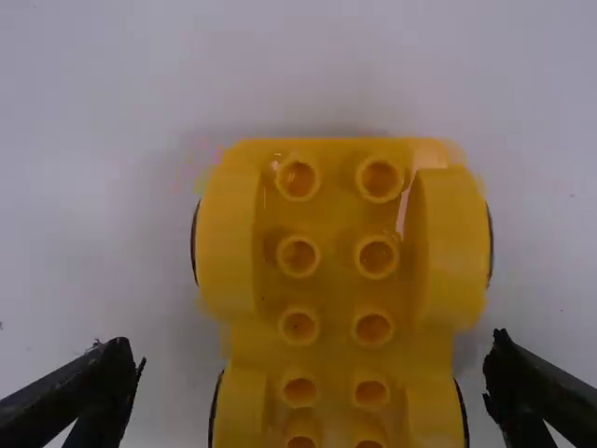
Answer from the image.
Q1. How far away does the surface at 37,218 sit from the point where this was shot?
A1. Maybe 0.104 metres.

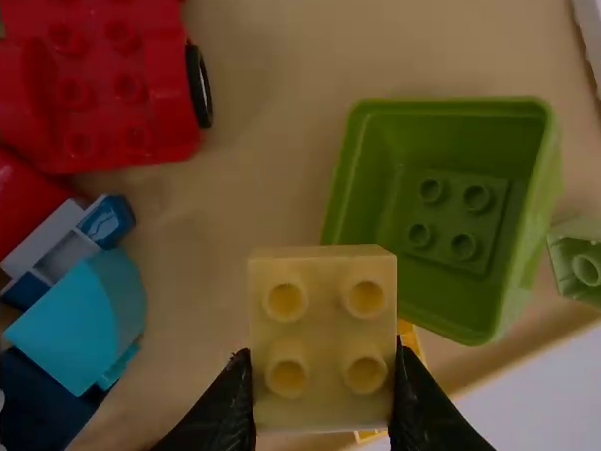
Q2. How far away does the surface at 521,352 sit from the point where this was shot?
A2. Maybe 0.161 metres.

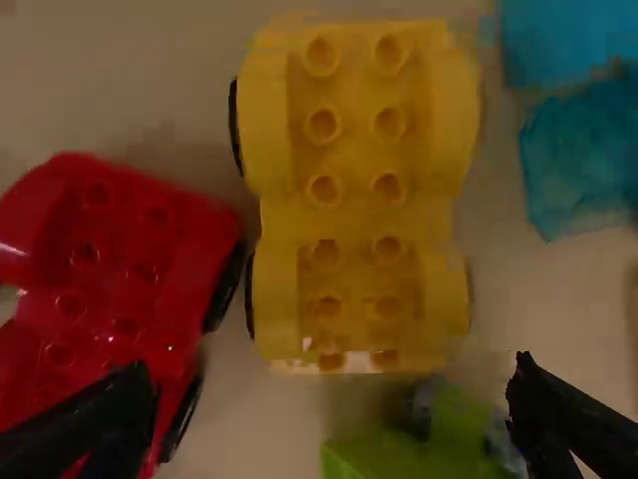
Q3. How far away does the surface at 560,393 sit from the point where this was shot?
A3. Maybe 0.075 metres.

